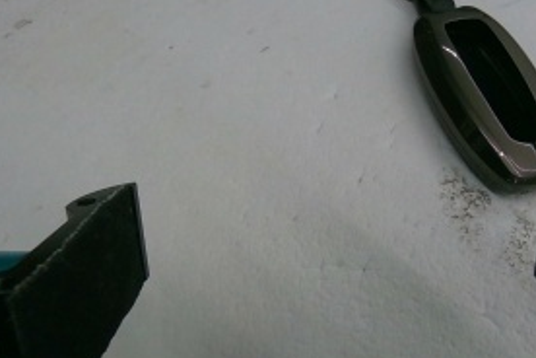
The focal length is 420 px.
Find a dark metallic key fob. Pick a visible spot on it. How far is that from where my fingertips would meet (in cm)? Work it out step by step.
Where the fingertips would meet: pixel (328, 207), depth ≈ 11.2 cm
Dark metallic key fob: pixel (494, 106), depth ≈ 14.8 cm
Forward = object depth - fingertip depth = 14.8 - 11.2 = 3.6 cm
Right of the fingertips ≈ 6.1 cm
Down from the fingertips ≈ -3.3 cm
Distance = √(forward² + right² + down²) = √(3.6² + 6.1² + (-3.3)²) = 7.8 cm
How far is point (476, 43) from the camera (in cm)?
16.6
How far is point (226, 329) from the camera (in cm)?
12.7
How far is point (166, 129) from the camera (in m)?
0.170
